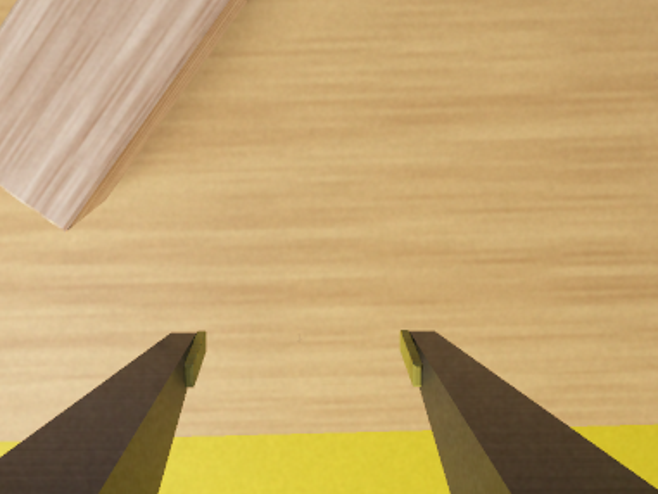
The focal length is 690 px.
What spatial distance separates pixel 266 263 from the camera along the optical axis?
0.857 ft

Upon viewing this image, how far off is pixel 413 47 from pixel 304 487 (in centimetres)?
18.1

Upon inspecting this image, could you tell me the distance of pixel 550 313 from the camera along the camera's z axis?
272 mm

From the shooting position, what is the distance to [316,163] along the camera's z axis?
251 mm

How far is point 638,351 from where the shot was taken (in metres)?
0.278

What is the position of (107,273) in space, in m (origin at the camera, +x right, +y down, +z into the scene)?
(-0.084, 0.010, 0.260)

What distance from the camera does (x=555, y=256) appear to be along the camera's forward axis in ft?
0.871

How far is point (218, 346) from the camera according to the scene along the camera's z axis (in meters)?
0.270

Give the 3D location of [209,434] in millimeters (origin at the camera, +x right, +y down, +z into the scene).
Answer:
(-48, 76, 281)

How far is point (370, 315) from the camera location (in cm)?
26.9

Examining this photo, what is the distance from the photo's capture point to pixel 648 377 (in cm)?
28.1

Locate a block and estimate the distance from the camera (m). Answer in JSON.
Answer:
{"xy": [87, 61], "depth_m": 0.192}
